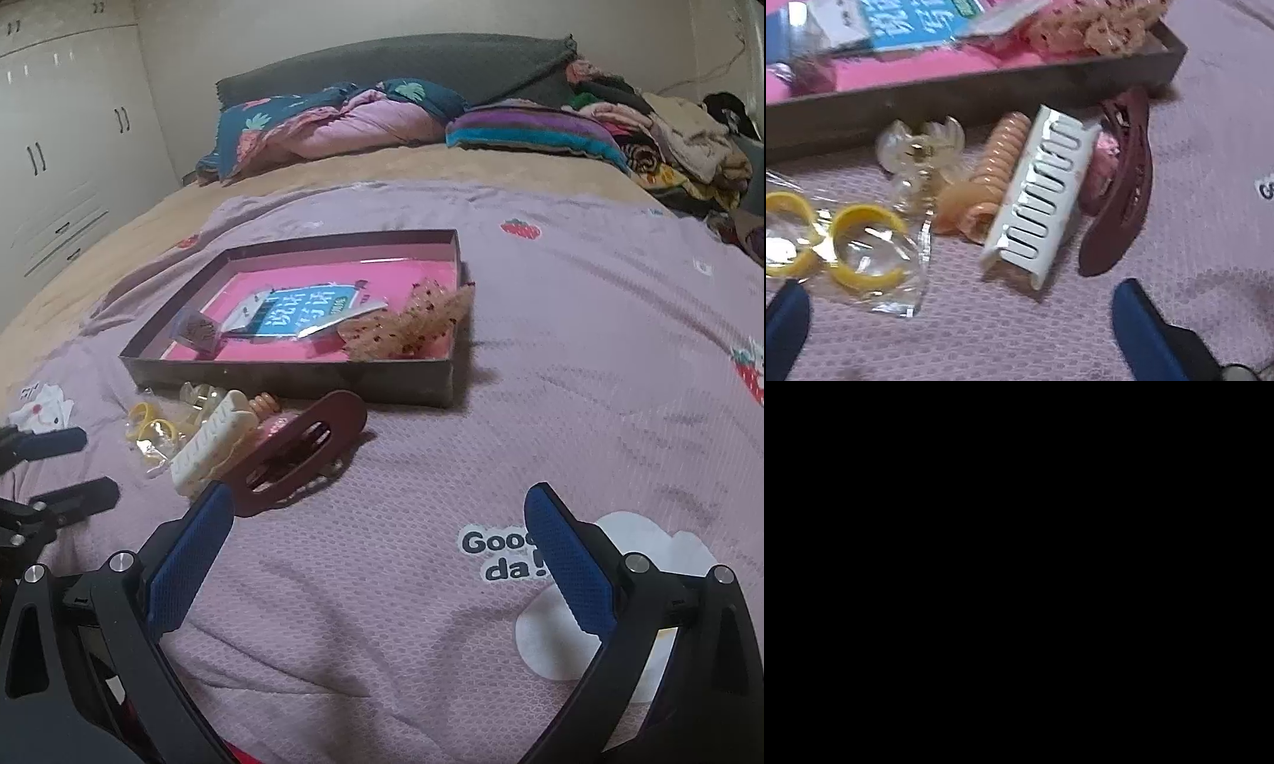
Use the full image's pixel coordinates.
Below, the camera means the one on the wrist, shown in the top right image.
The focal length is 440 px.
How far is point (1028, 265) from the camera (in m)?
0.161
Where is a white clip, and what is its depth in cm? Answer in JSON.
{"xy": [1041, 198], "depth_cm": 17.1}
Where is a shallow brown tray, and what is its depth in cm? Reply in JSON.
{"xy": [788, 137], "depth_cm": 18.7}
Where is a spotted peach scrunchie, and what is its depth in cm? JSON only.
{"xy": [1102, 15], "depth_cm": 26.3}
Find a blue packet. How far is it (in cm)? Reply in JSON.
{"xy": [888, 23], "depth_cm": 27.8}
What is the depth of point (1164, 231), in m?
0.203
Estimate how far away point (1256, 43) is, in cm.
36.3
